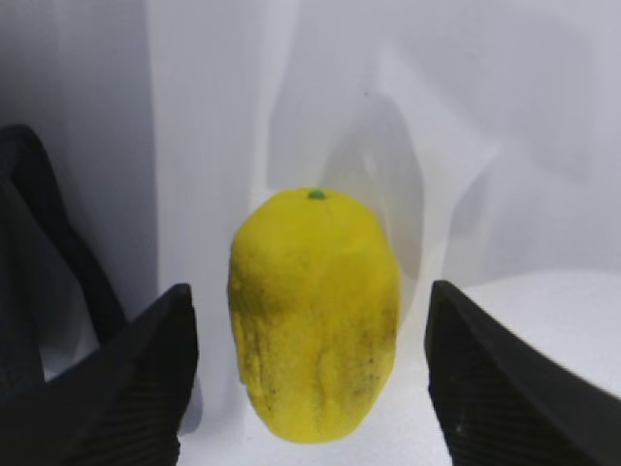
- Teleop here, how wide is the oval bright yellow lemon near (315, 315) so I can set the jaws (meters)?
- ~0.046 meters
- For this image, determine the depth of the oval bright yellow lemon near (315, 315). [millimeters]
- ~117 millimeters
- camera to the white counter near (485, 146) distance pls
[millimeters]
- ~123 millimeters
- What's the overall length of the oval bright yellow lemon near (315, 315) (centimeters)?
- ~6.7 centimeters
